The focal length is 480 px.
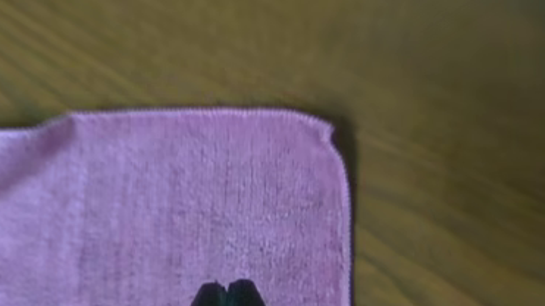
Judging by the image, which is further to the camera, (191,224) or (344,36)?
(344,36)

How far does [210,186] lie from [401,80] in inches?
5.26

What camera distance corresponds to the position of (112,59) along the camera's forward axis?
0.303 metres

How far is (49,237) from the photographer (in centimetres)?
27.8

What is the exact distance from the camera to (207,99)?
0.978 feet

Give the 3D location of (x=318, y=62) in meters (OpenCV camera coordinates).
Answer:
(0.028, -0.057, 0.303)

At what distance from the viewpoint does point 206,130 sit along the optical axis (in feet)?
0.958

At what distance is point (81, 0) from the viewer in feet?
1.020

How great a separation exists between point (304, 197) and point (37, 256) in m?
0.165

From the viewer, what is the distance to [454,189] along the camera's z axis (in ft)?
0.947

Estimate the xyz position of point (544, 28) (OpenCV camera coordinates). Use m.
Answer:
(0.165, -0.076, 0.308)

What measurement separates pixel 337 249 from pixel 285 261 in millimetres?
30

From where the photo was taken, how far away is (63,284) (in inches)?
10.76

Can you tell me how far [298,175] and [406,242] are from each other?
71mm

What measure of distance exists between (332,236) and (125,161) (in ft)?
0.433

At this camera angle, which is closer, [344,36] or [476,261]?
[476,261]

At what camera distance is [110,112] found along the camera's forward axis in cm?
29.6

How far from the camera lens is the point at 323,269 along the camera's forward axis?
10.89 inches

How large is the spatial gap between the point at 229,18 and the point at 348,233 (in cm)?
15.4

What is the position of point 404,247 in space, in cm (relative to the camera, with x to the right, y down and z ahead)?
(7.4, 5.4, 28.2)
